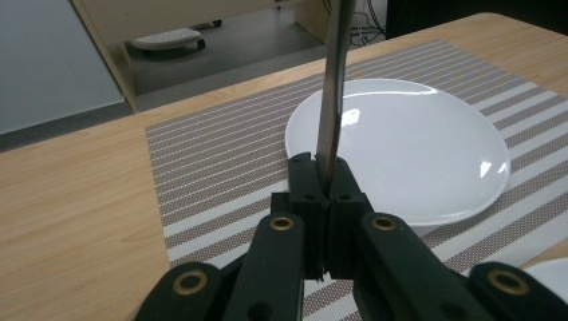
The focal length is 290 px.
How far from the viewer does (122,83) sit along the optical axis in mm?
1290

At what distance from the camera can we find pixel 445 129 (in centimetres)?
29.6

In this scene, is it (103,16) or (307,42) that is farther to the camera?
(307,42)

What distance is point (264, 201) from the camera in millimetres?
256

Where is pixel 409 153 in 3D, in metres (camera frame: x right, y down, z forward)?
(0.120, -0.007, 0.279)

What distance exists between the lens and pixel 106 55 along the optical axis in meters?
1.20

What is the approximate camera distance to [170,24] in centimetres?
124.5

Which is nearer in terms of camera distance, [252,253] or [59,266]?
[252,253]

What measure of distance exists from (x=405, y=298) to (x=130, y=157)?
12.46 inches

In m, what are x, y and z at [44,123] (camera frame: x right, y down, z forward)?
(-1.059, -0.162, 1.271)

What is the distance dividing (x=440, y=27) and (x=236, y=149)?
411mm

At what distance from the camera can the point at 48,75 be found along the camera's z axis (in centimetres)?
115.1

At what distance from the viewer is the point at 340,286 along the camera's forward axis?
0.20 m

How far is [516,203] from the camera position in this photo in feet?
0.78

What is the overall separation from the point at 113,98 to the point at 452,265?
1472mm

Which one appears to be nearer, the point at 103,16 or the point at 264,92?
the point at 264,92

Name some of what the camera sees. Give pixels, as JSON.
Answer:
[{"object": "upright knife", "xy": [332, 86]}]

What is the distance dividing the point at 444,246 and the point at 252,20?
7.081 ft
